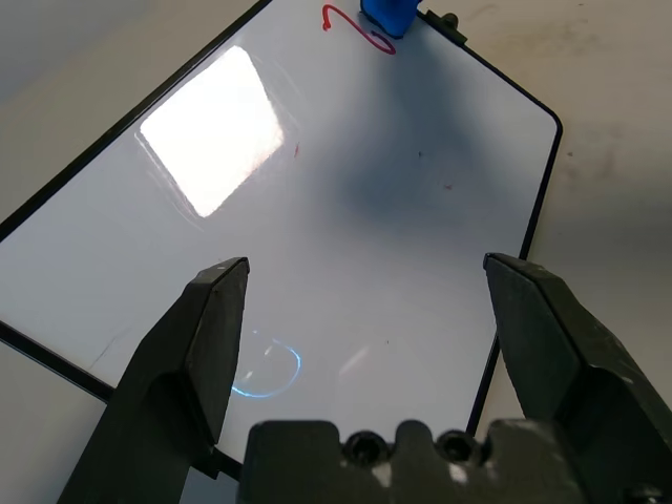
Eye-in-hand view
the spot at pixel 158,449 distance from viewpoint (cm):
7.9
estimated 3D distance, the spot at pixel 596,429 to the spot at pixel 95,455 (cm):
8.8
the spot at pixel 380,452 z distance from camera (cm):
6.1
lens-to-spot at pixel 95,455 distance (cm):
6.3
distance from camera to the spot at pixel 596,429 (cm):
7.8
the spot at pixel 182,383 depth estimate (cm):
8.2
